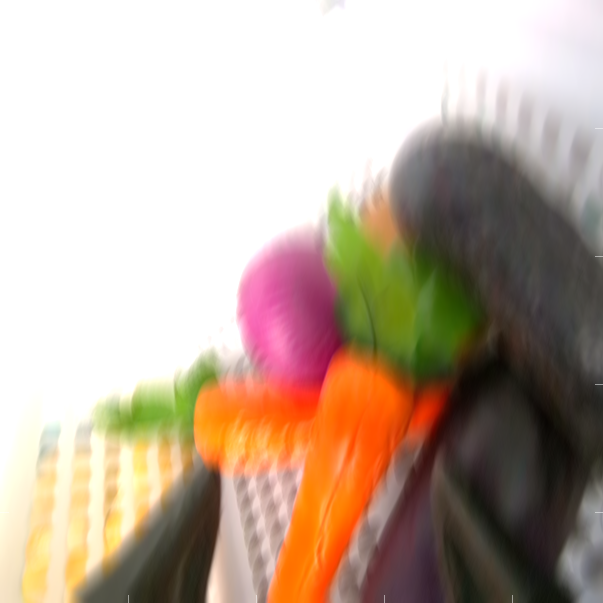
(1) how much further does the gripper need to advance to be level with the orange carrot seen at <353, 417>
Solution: 0.025 m.
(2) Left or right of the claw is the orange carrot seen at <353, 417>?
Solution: Right.
